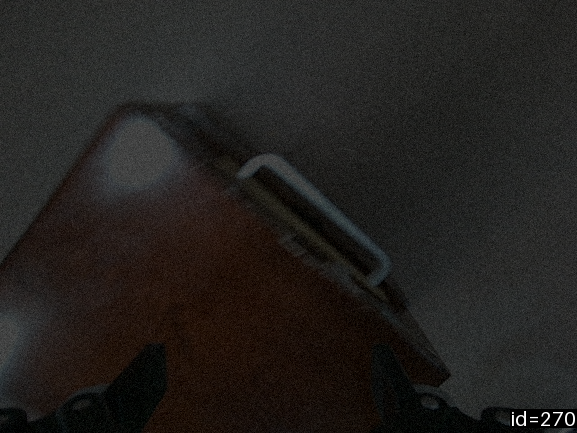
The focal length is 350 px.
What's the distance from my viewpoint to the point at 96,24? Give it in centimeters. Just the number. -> 38.8
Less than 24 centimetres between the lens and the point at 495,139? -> no
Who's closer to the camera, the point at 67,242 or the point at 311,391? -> point at 67,242
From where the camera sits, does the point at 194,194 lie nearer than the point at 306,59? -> yes
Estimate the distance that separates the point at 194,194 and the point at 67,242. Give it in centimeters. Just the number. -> 9.9
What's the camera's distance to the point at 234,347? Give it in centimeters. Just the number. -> 28.3
